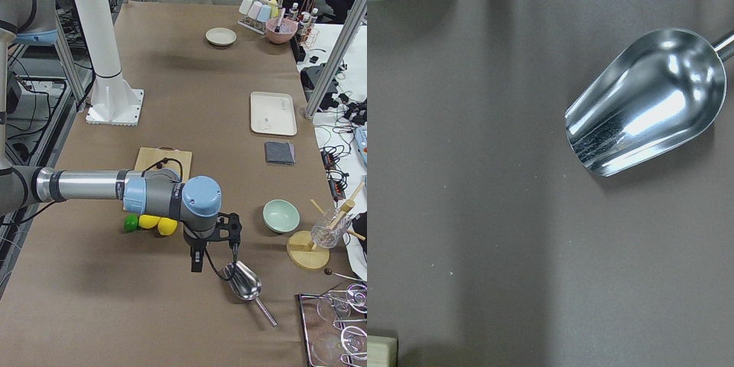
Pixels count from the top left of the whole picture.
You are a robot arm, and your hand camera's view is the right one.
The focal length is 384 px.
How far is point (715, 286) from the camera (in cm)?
36.6
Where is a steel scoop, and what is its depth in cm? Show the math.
Pixel: (647, 100)
Edges: (648, 34), (722, 107)
Apparent size = sqrt((722 - 648)**2 + (107 - 34)**2) = 104 px
Physical size ~ 8.9 cm
Distance from the camera = focal length * physical size / apparent size = 384 * 8.9 / 104 = 32.9 cm
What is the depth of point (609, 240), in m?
0.367
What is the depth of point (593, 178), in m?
0.366
